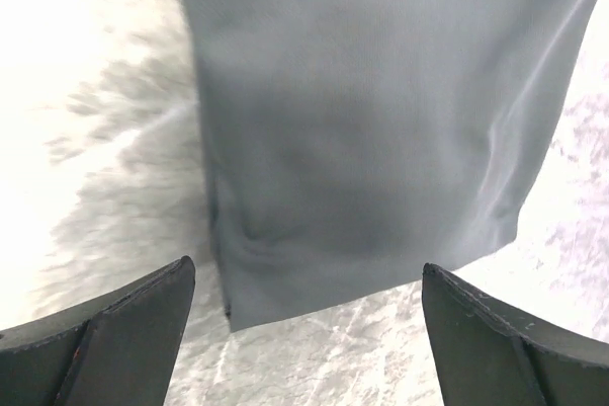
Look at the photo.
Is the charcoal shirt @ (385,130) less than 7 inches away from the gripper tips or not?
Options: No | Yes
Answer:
Yes
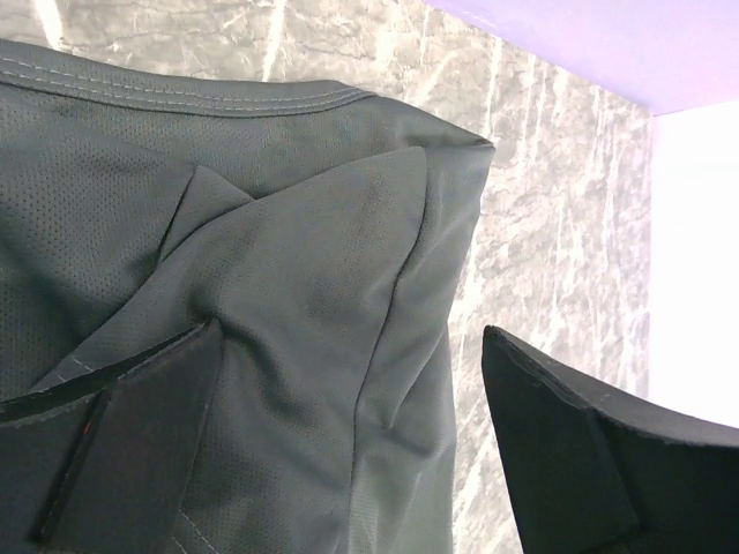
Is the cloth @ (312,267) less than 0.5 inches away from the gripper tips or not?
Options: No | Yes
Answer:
No
